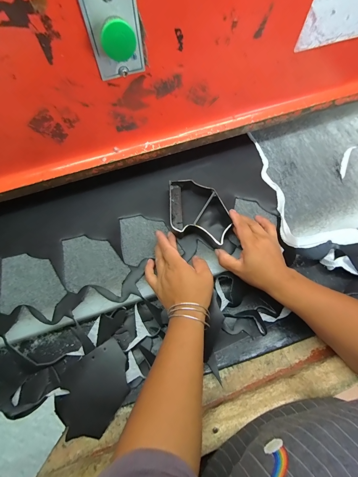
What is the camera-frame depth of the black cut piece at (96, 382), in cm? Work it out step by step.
Edges: (122, 350), (66, 441)
Real size across the line of sight ≈ 16.6 cm
Size in pixels = sqrt((122 - 66)^2 + (441 - 350)^2) = 107 px
Focal length ≈ 240 px
Depth = focal length * real size / size in pixels = 240 * 16.6 / 107 = 37.2 cm
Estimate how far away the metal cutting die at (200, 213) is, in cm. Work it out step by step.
Edges: (211, 188), (211, 247)
Real size across the line of sight ≈ 11.1 cm
Size in pixels = 247 - 188 = 59 px
Depth = focal length * real size / size in pixels = 240 * 11.1 / 59 = 45.2 cm
